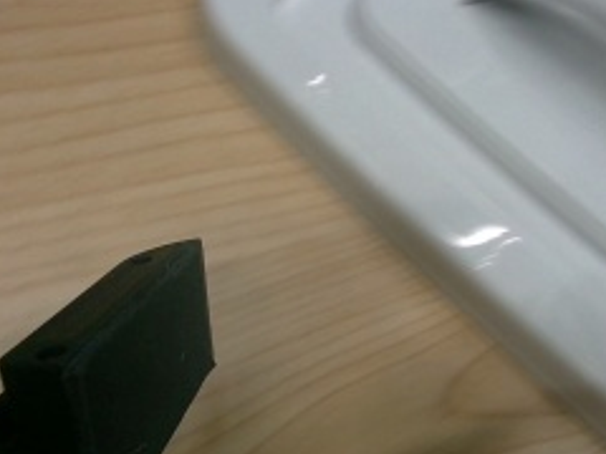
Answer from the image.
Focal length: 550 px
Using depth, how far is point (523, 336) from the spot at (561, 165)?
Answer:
2.2 inches.
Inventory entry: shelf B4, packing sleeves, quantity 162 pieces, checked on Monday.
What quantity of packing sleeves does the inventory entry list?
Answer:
162 pieces
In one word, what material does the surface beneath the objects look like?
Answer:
Wood
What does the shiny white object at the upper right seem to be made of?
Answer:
It seems to be made of glossy plastic or glazed ceramic.
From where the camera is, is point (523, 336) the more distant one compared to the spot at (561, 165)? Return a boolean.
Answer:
False
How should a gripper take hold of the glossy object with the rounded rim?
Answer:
Grip it firmly by its raised rim, since its smooth surface could be slippery.
